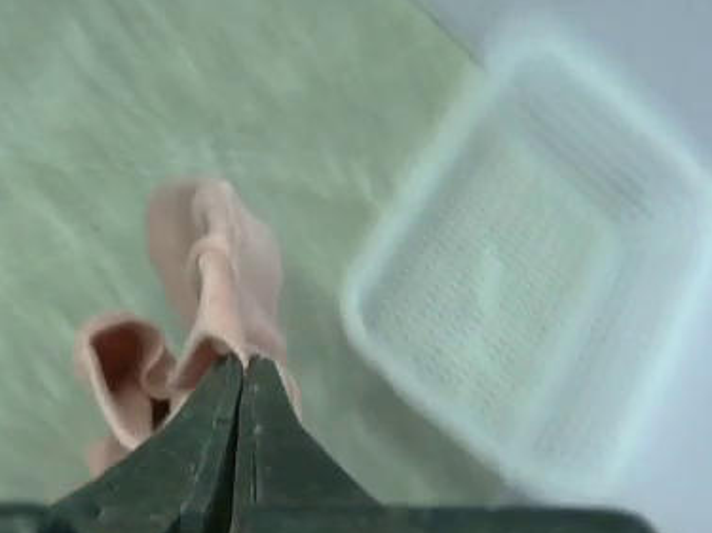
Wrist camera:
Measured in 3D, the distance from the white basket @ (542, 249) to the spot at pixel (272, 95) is 11.6 inches.
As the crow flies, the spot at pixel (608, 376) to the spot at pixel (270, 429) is 23.5 inches.
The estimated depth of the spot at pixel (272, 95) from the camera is 25.8 inches.
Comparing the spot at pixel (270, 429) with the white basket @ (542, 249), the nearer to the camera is the spot at pixel (270, 429).
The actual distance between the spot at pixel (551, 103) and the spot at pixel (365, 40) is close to 7.2 inches.
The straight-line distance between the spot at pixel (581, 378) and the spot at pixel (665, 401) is 2.9 inches.
